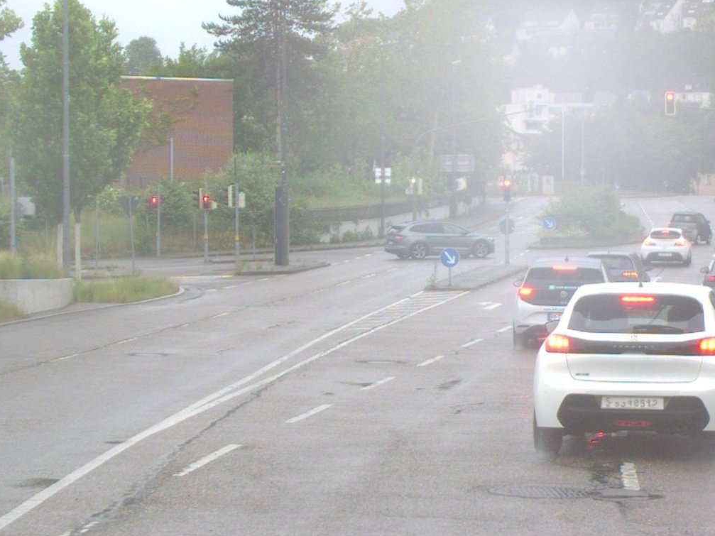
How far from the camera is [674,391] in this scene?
62.4 feet

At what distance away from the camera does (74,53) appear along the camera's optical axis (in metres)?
62.5

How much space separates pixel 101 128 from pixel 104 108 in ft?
1.73

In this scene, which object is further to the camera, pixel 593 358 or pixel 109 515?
pixel 593 358

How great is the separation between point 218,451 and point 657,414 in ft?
11.4

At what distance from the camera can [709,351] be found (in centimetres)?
1910

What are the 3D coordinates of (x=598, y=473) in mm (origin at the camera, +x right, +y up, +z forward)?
(1808, -1537, 18222)

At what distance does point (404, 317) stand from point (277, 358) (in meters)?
14.1

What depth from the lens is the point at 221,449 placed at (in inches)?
767

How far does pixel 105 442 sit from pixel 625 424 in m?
4.34

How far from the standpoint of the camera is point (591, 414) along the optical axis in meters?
19.1

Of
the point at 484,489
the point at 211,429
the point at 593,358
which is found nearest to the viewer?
the point at 484,489

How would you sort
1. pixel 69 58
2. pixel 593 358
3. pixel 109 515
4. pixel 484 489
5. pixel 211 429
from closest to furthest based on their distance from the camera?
pixel 109 515
pixel 484 489
pixel 593 358
pixel 211 429
pixel 69 58

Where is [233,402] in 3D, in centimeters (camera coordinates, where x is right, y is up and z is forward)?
(-131, -141, 2568)

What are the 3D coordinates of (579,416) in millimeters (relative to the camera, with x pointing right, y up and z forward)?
(1740, -1154, 19027)

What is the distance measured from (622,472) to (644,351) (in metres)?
0.96

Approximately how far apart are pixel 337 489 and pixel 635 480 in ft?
7.53

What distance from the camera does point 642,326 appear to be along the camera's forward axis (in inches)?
752

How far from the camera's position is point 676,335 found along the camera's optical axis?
19.2 metres

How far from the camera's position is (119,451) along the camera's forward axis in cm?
1912

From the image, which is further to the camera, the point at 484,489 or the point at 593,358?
the point at 593,358

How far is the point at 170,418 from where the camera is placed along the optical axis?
23.1 m
